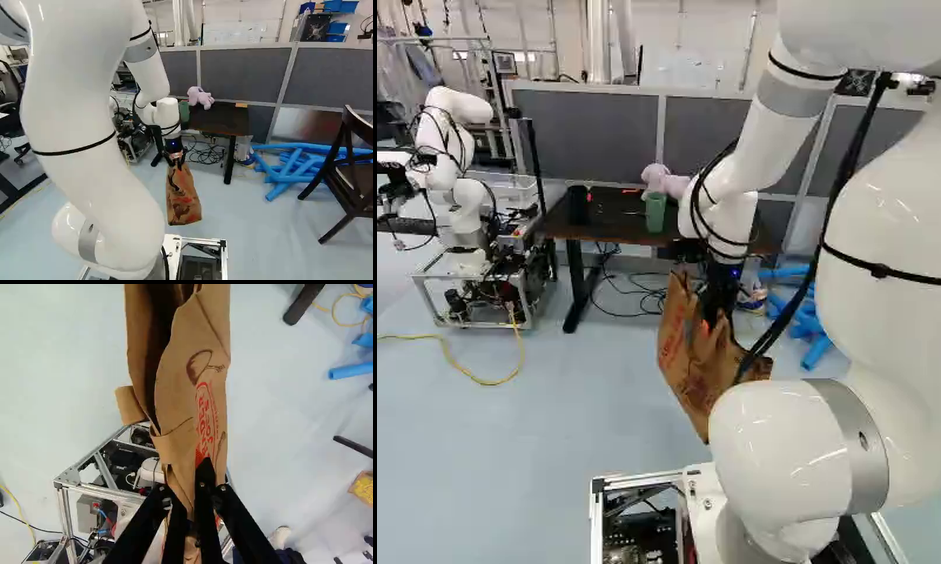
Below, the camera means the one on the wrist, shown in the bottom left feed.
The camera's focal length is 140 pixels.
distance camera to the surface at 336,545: 1.416 meters
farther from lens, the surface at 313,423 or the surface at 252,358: the surface at 313,423
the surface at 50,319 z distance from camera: 0.674 meters
